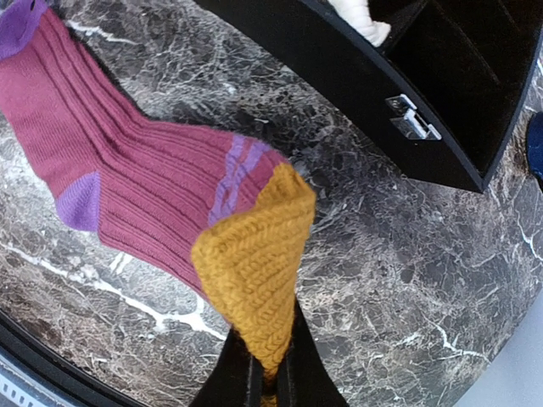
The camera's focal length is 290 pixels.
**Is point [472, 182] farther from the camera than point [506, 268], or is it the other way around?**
point [506, 268]

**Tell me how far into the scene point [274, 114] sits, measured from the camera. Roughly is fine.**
18 cm

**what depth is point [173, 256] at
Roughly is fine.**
16 cm

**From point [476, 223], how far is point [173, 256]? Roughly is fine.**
27 cm

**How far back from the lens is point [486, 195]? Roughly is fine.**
23 cm

